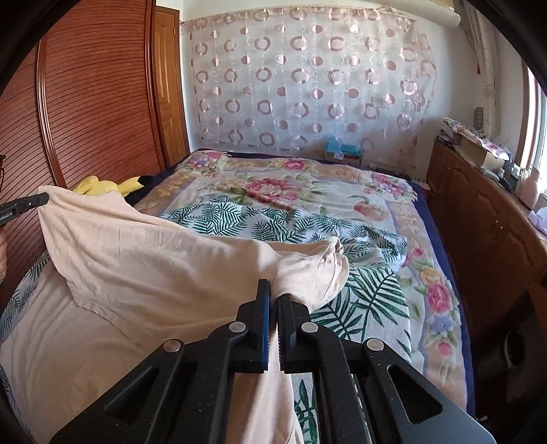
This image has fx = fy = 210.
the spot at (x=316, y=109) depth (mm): 1621
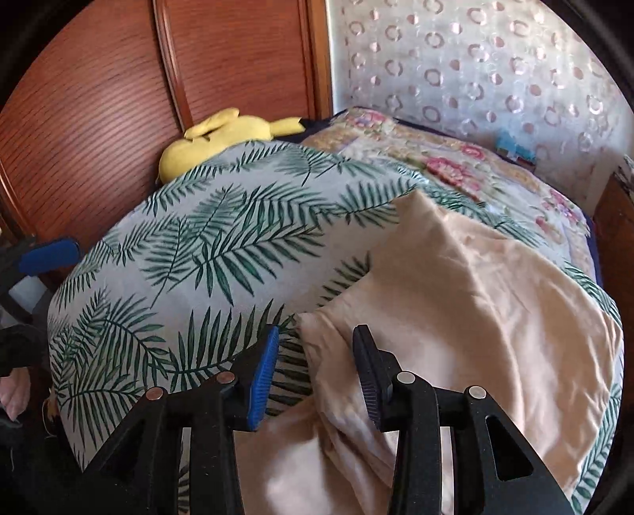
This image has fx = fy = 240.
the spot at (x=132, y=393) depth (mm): 126
